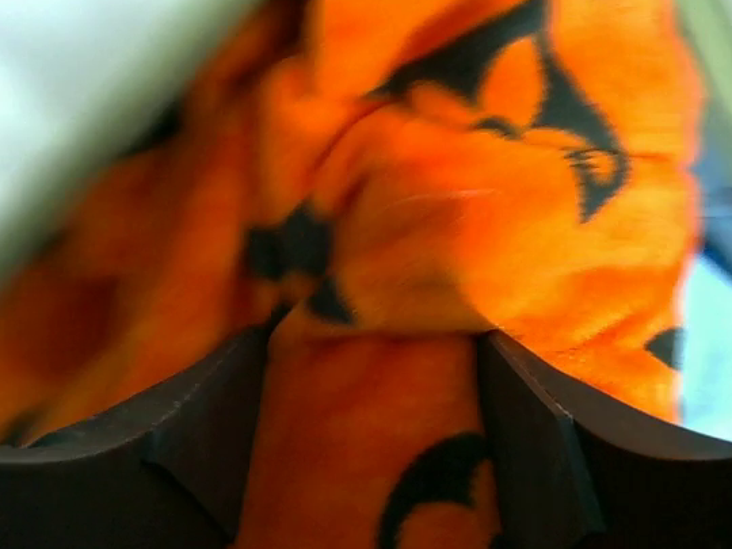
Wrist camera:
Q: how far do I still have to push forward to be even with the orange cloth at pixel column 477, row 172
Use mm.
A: 13 millimetres.
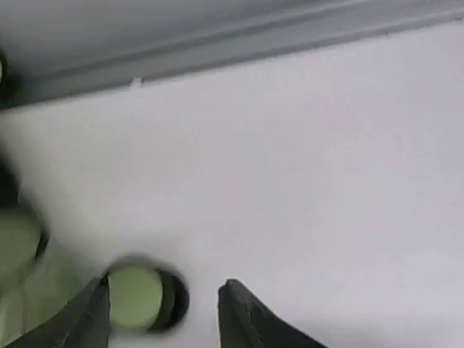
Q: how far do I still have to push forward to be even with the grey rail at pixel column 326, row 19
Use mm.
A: 308 millimetres.
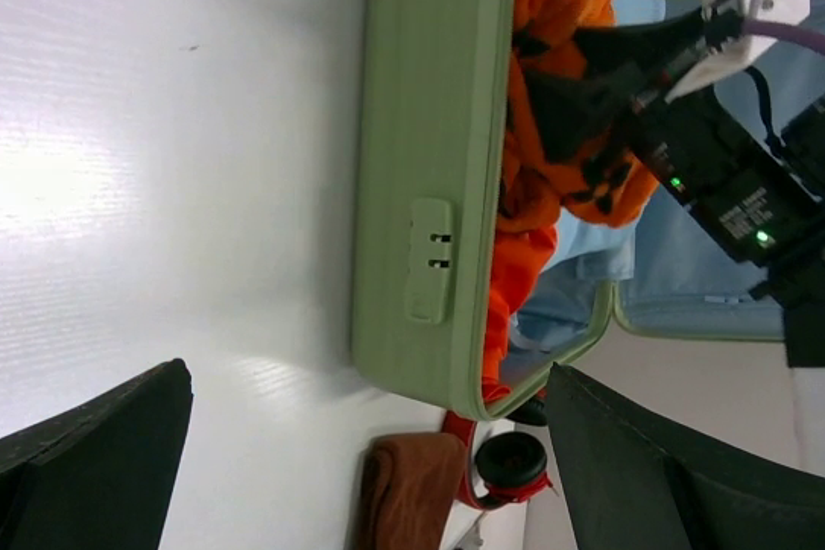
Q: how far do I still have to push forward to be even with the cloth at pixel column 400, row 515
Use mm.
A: 117 millimetres.
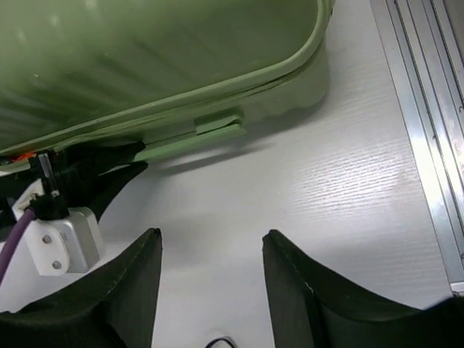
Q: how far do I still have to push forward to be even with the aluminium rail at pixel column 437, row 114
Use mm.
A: 198 millimetres.
